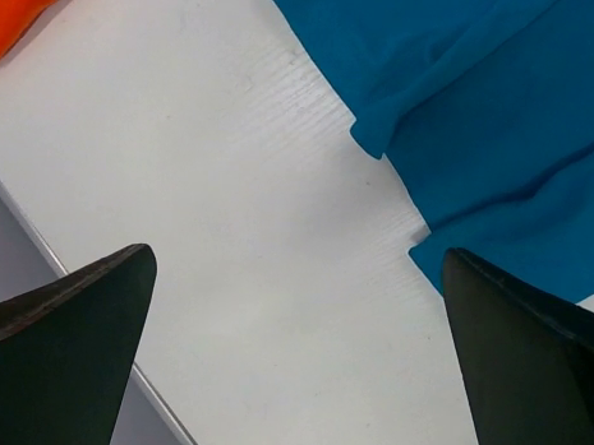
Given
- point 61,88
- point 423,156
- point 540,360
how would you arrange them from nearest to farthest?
point 540,360 → point 423,156 → point 61,88

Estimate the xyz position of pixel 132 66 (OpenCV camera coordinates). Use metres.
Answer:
(-0.100, -0.095, 0.302)

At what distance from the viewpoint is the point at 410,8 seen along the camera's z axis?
23.8 centimetres

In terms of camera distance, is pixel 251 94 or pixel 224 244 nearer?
pixel 251 94

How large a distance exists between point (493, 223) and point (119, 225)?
0.24 metres

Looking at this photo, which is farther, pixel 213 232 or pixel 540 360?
pixel 213 232

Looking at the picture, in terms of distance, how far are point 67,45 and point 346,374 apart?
10.79 inches

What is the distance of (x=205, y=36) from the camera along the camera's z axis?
282mm

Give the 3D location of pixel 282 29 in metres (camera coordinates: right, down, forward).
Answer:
(-0.008, -0.105, 0.268)

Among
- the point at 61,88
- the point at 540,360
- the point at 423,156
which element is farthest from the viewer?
the point at 61,88

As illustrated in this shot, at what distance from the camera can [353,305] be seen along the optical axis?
12.17 inches

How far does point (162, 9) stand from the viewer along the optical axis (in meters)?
0.28

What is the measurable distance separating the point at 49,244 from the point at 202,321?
0.421ft

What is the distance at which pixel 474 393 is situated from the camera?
0.393ft

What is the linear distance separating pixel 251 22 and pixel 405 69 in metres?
0.09

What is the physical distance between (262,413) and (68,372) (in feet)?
0.91

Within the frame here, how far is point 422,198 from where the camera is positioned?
0.895 ft

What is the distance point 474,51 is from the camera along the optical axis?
0.775ft

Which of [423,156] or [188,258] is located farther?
[188,258]

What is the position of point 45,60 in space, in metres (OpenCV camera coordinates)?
(-0.161, -0.104, 0.319)

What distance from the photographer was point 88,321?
4.35 inches

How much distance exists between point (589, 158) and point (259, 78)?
0.583 ft

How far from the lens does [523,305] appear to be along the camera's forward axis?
0.09 m
